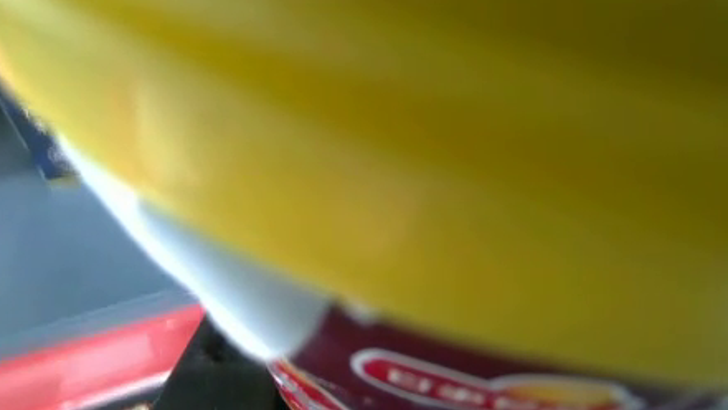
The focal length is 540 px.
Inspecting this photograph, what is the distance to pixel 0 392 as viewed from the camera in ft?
0.902

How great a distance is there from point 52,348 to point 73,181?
0.381ft

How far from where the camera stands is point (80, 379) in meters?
0.286

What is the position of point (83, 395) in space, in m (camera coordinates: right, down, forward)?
(-0.151, 0.103, 0.290)

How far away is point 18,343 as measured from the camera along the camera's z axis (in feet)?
0.907

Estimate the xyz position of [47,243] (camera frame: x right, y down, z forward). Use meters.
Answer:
(-0.184, 0.023, 0.317)

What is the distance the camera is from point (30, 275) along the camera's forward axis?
0.303 meters

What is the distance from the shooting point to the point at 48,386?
0.924ft

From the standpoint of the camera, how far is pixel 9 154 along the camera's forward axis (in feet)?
1.192

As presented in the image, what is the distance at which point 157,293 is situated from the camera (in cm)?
29.8

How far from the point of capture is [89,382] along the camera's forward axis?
11.35 inches

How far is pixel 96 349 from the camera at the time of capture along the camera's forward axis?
0.284m

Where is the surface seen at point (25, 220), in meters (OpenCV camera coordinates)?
(-0.203, 0.010, 0.328)
